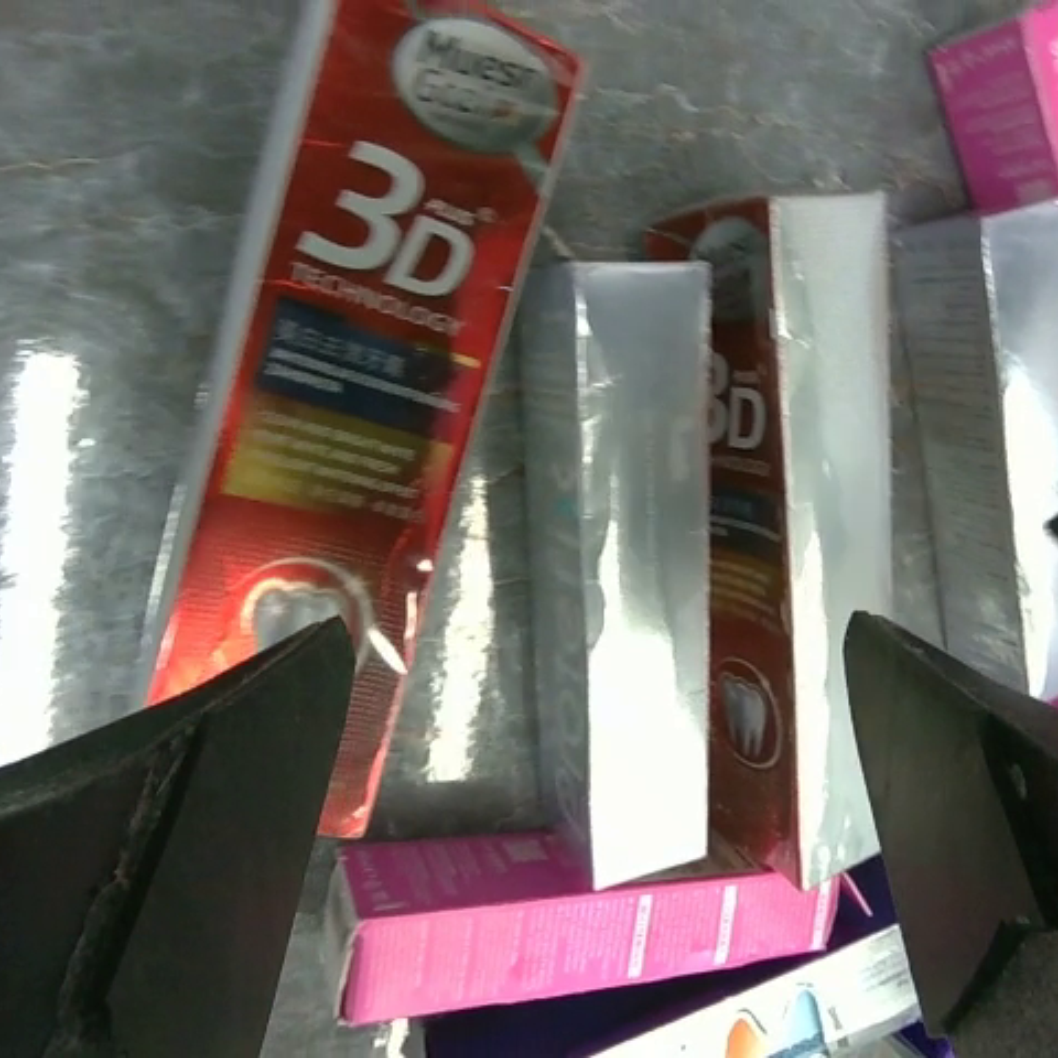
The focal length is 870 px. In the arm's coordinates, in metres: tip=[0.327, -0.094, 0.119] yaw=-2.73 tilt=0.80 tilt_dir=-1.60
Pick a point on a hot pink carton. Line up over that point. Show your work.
Hot pink carton: at (448, 924)
Going straight down, the gripper lands at: (444, 538)
Offset right in the picture ≈ -0.011 m
Offset up in the picture ≈ -0.099 m
Picture right, in the arm's axes = (cos(yaw), sin(yaw)) = (cos(-2.73), sin(-2.73)) = (-0.916, -0.400)
Picture up, in the arm's axes = (-sin(yaw), cos(yaw)) = (0.400, -0.916)
Move = offset right · picture right + offset up · picture up = -0.011 · (-0.916, -0.400) + (-0.099) · (0.400, -0.916) = (-0.030, 0.095) m
Target = tip + move = (0.327, -0.094) + (-0.030, 0.095) = (0.297, 0.001) m
Distance to move = √((-0.030)² + 0.095²) = 0.100 m
Lined up before the move (within 0.02 m)? 0.100 ≥ 0.02, so no
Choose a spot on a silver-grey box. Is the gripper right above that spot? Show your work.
Silver-grey box: at (986, 285)
Going straight down, the gripper lands at: (444, 538)
Offset right in the picture ≈ 0.157 m
Offset up in the picture ≈ 0.073 m
Picture right, in the arm's axes = (cos(yaw), sin(yaw)) = (cos(-2.73), sin(-2.73)) = (-0.916, -0.400)
Picture up, in the arm's axes = (-sin(yaw), cos(yaw)) = (0.400, -0.916)
Move = offset right · picture right + offset up · picture up = 0.157 · (-0.916, -0.400) + 0.073 · (0.400, -0.916) = (-0.115, -0.130) m
Target = tip + move = (0.327, -0.094) + (-0.115, -0.130) = (0.212, -0.224) m
Distance to move = √((-0.115)² + (-0.130)²) = 0.174 m
Lined up (within 0.02 m)? 0.174 ≥ 0.02, so no
